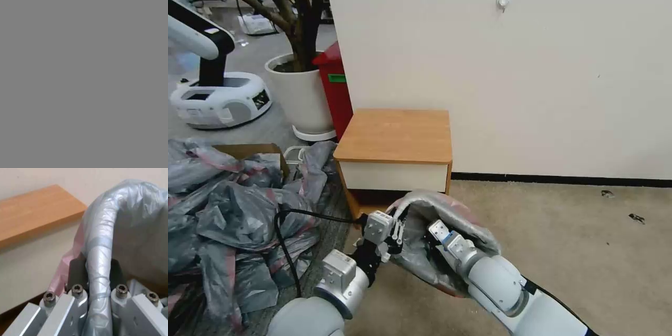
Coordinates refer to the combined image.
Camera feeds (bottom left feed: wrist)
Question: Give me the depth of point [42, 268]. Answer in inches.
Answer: 14.7 in.

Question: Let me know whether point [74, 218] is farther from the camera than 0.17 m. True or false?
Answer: True.

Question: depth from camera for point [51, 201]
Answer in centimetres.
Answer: 43.4 cm.

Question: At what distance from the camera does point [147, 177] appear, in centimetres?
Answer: 85.4 cm.

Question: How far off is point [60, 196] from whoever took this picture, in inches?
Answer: 18.2 in.

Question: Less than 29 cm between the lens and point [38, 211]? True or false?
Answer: False.

